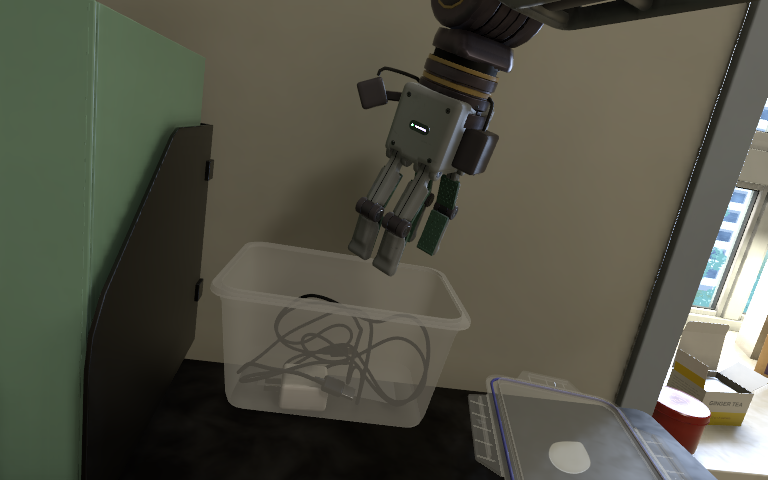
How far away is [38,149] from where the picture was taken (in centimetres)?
23.9

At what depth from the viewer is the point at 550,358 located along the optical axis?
0.670 meters

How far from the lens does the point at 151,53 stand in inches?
12.10

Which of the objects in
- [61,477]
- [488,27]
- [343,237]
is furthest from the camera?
[343,237]

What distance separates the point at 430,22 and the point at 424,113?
23.2 cm

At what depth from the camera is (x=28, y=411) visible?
27.5 centimetres

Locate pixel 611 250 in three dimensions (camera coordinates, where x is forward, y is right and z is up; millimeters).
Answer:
(634, 317, -15)

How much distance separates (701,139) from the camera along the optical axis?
0.605 meters

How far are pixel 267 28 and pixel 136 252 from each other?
336mm

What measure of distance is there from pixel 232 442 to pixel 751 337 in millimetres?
1433

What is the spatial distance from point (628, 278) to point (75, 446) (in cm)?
65.5

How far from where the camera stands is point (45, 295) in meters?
0.259

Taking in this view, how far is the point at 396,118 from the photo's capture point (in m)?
0.383

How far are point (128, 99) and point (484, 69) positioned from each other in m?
0.255

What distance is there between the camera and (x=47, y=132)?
0.237 meters

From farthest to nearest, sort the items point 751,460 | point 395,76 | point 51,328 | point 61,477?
point 751,460 > point 395,76 > point 61,477 > point 51,328

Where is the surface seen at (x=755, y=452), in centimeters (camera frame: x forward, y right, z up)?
(78.4, 64.0, -36.6)

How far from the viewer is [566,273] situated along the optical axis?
0.637 meters

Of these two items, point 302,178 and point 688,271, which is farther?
point 688,271

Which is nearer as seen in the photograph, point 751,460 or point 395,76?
point 395,76

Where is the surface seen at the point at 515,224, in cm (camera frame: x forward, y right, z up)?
(61.2, 17.7, 2.1)

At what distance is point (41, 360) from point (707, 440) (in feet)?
3.180

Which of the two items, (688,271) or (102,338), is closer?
(102,338)
